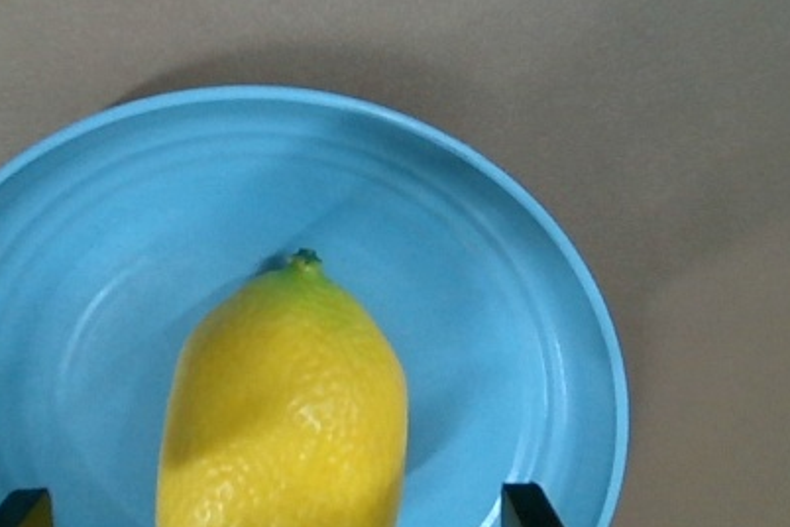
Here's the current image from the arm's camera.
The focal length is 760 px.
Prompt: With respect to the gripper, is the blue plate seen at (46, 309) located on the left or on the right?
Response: left

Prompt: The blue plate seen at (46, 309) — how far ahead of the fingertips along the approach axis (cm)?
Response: approximately 3.7 cm

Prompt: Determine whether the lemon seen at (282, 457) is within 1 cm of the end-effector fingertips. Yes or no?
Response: no

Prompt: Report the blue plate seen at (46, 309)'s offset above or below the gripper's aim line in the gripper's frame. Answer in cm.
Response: 3.2 cm up

